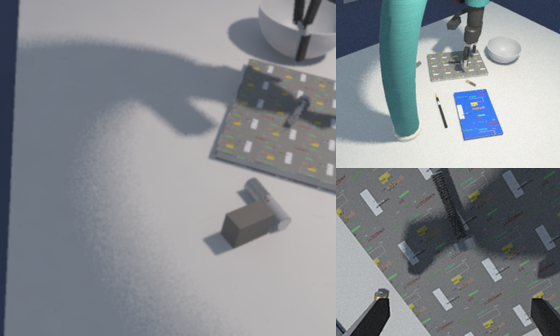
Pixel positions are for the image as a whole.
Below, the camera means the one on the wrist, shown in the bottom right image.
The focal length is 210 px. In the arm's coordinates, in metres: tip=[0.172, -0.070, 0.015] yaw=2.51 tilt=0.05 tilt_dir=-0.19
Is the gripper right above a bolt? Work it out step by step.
Bolt: at (457, 226)
Spot straight below the gripper: (461, 281)
Offset right in the image ≈ -0.003 m
Offset up in the image ≈ 0.050 m
Image right, in the arm's axes = (cos(yaw), sin(yaw)) = (cos(2.51), sin(2.51)) = (-0.807, 0.590)
Image up, in the arm's axes = (-sin(yaw), cos(yaw)) = (-0.590, -0.807)
Move = offset right · image right + offset up · image up = -0.003 · (-0.807, 0.590) + 0.050 · (-0.590, -0.807) = (-0.027, -0.042) m
Target = tip + move = (0.172, -0.070) + (-0.027, -0.042) = (0.145, -0.112) m
Length of the move = √((-0.027)² + (-0.042)²) = 0.050 m
Lined up (within 0.02 m)? 0.050 ≥ 0.02, so no
